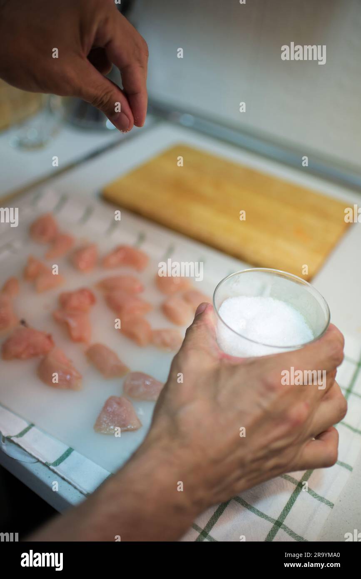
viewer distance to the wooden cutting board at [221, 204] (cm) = 77.3
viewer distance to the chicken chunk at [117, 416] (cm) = 53.0
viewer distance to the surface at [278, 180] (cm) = 82.6
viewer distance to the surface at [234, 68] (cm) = 86.7
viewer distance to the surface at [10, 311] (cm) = 61.1
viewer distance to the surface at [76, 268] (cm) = 67.3
